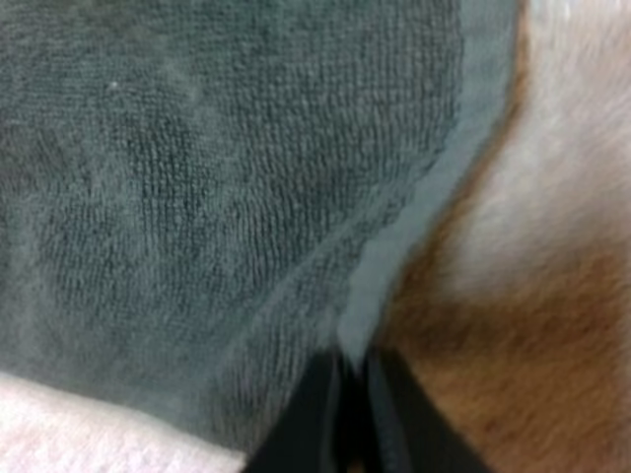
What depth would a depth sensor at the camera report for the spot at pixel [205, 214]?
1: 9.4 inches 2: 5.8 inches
2: 5.8 inches
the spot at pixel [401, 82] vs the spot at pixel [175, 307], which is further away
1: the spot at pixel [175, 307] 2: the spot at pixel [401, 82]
1: the spot at pixel [175, 307]
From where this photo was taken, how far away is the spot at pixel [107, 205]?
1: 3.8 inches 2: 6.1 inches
2: 6.1 inches
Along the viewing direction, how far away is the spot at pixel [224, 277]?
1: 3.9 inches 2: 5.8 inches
2: 5.8 inches
